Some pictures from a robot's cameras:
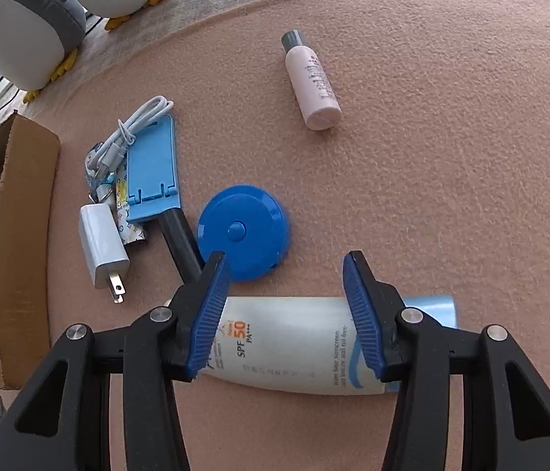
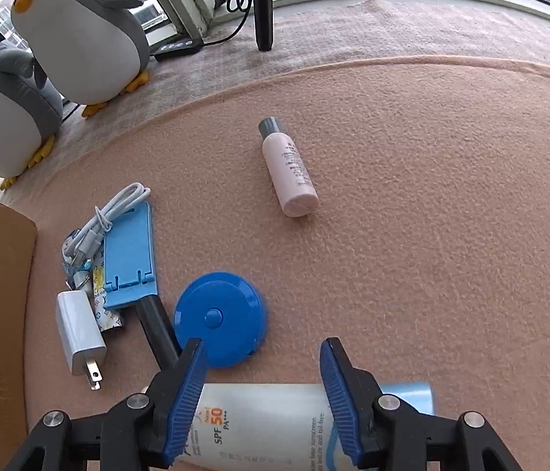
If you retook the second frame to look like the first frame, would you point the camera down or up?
down
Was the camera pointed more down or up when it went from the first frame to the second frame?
up
